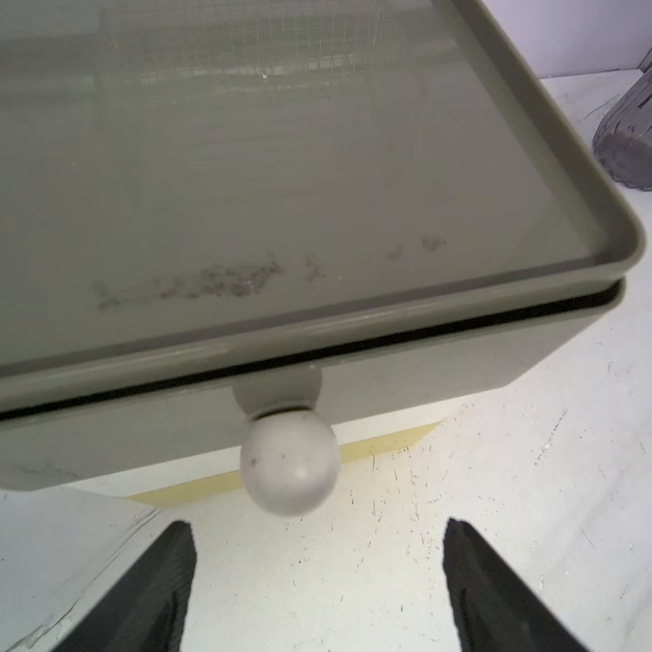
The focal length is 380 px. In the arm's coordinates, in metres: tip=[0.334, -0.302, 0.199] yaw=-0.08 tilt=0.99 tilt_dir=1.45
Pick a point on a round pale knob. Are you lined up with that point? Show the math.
Round pale knob: at (290, 464)
Going straight down, the gripper lands at: (309, 552)
Error right in the picture ≈ -0.009 m
Error up in the picture ≈ 0.017 m
Picture right, in the arm's axes = (cos(yaw), sin(yaw)) = (cos(-0.08), sin(-0.08)) = (0.997, -0.080)
Picture up, in the arm's axes = (-sin(yaw), cos(yaw)) = (0.080, 0.997)
Move = error right · picture right + error up · picture up = -0.009 · (0.997, -0.080) + 0.017 · (0.080, 0.997) = (-0.008, 0.018) m
Target = tip + move = (0.334, -0.302) + (-0.008, 0.018) = (0.326, -0.284) m
Length of the move = √((-0.008)² + 0.018²) = 0.01970 m
Lined up (within 0.02 m)? 0.01970 < 0.02, so yes
